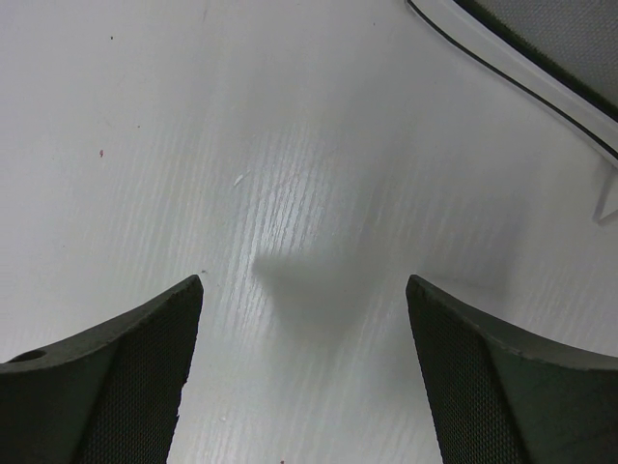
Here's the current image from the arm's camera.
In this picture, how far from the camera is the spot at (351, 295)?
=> Approximately 0.164 m.
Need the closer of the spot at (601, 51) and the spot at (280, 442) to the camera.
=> The spot at (601, 51).
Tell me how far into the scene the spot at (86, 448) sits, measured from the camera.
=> Approximately 0.073 m.
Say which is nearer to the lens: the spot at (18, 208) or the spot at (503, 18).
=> The spot at (503, 18).
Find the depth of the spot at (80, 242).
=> Approximately 0.201 m.
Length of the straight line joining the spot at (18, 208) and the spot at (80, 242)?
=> Approximately 0.047 m.
